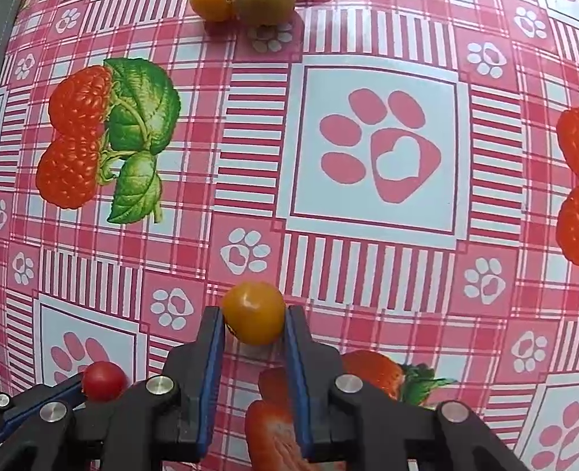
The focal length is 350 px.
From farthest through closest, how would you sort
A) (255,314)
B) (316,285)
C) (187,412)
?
(316,285)
(255,314)
(187,412)

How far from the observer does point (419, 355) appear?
128 mm

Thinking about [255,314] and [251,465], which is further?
[251,465]

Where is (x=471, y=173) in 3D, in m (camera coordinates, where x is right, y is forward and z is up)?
(0.073, 0.126, 0.024)

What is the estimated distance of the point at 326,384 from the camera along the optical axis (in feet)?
0.275

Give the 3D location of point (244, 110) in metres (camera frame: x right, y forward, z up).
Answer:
(-0.018, 0.139, 0.052)

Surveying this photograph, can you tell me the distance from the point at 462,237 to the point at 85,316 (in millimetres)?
172

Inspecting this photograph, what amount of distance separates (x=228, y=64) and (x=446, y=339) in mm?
145

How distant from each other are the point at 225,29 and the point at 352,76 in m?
0.063

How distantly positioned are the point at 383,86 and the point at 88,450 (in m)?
0.154

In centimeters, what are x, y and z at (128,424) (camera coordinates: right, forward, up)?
(-3.3, 6.2, -4.1)

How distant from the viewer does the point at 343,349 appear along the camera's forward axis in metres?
0.131

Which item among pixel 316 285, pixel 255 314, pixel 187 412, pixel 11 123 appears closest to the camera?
pixel 187 412

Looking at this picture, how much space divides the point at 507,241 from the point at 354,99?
0.277 feet

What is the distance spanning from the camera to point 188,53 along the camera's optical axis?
0.467 feet

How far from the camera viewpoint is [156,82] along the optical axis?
0.472 feet

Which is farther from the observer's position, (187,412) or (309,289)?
(309,289)

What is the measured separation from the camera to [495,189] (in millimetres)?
125

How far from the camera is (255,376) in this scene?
0.137m

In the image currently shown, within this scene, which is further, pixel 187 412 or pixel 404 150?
pixel 404 150

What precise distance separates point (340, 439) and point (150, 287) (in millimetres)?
107

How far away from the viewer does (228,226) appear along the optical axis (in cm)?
13.9

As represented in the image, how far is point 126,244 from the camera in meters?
0.145
